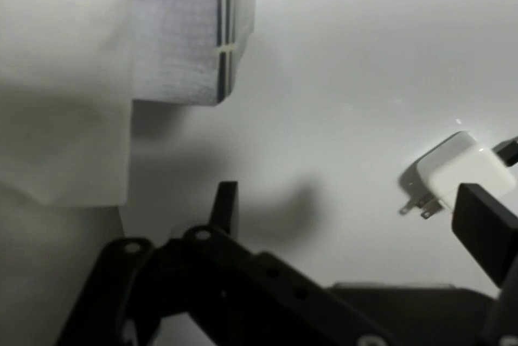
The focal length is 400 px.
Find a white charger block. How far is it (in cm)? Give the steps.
Location: (461, 162)
Edge pixels: (435, 197), (494, 153)
Size in pixels = √((494 − 435)² + (197 − 153)²) = 74 px
Real size ≈ 4.6 cm
Depth = focal length × real size ÷ size in pixels = 400 × 4.6 ÷ 74 = 24.9 cm
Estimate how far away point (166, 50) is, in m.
0.132
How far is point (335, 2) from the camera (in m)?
0.244
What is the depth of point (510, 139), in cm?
27.7
